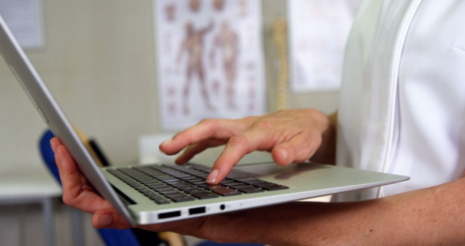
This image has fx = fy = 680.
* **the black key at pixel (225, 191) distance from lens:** 500 millimetres.
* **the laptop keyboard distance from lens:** 566 millimetres.
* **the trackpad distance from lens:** 638 millimetres.
